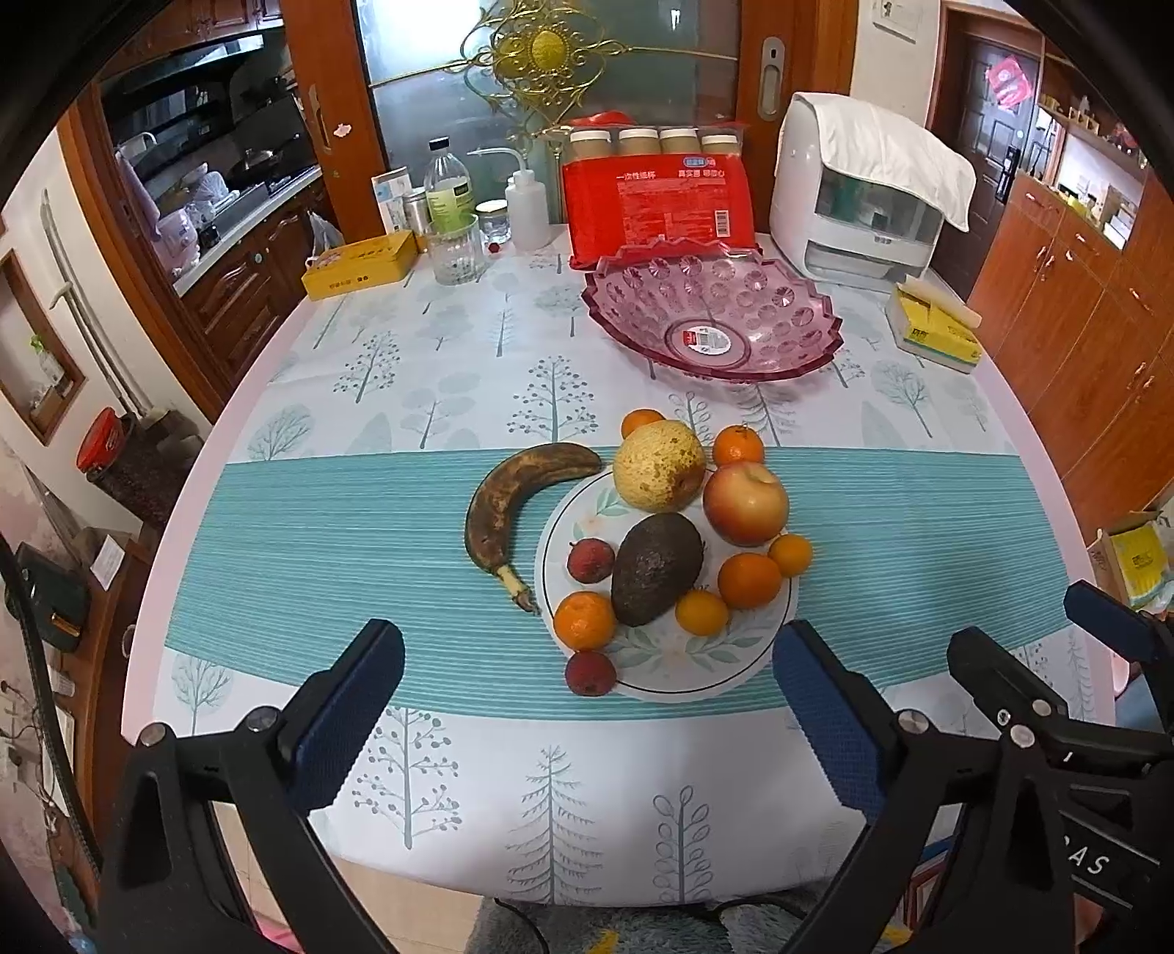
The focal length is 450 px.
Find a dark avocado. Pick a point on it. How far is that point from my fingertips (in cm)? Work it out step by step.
Where the fingertips would meet: at (583, 615), depth ≈ 13.1 cm
Dark avocado: at (654, 569), depth ≈ 28.9 cm
Forward = object depth − fingertip depth = 28.9 − 13.1 = 15.8 cm
Right of the fingertips ≈ 4.6 cm
Down from the fingertips ≈ 1.2 cm
Distance = √(forward² + right² + down²) = √(15.8² + 4.6² + 1.2²) = 16.5 cm
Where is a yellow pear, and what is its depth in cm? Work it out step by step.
Location: (659, 464)
Edge pixels: (612, 465), (706, 465)
Apparent size = 706 − 612 = 94 px
Actual size ≈ 7.1 cm
Depth = focal length × actual size ÷ apparent size = 450 × 7.1 ÷ 94 = 34.0 cm
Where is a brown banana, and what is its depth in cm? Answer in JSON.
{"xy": [505, 506], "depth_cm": 34.2}
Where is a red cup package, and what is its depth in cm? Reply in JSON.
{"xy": [661, 198], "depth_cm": 50.8}
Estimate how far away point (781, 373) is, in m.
0.352
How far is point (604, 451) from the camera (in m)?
0.398
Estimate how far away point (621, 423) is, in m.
0.415
